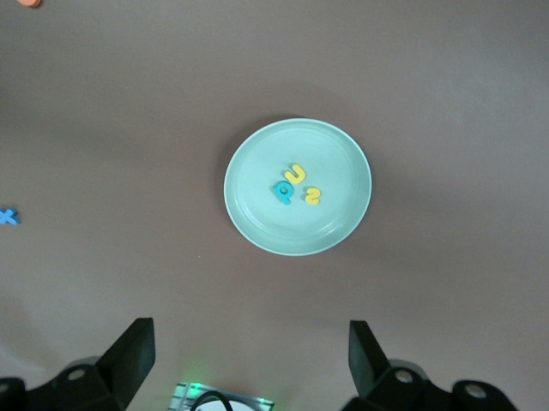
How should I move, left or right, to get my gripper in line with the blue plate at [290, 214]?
Right, judging by the image.
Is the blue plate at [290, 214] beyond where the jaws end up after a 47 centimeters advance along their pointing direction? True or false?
False.
